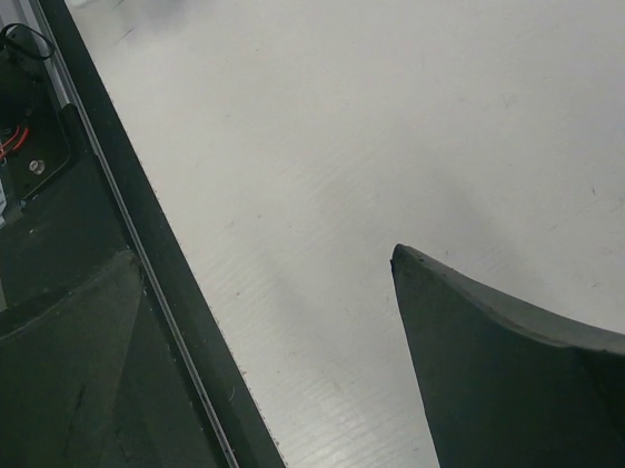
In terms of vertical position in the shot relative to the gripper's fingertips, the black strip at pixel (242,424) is further down.
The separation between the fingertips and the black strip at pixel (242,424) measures 6.4 in.
